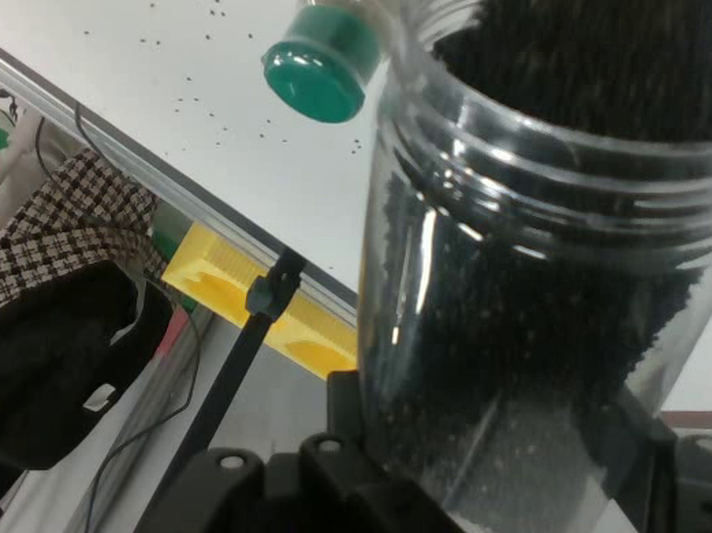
3D dist the point at (361,14) to the bottle at (338,30) (meters) = 0.012
3D dist the point at (216,220) to the point at (62,530) (meters) = 1.626
3D dist the point at (340,211) to the point at (312,140) (meters) = 0.082
3D dist the point at (170,271) to the point at (4,335) (meters) = 0.343
camera depth of the bottle at (338,30) (meters) = 0.271
lens-to-point at (216,220) distance (meters) = 0.832
